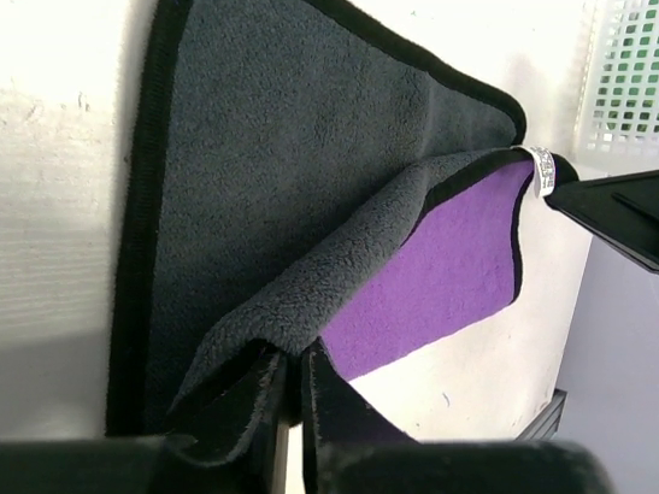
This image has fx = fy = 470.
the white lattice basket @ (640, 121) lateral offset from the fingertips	294 millimeters to the right.
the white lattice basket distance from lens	419 millimeters.
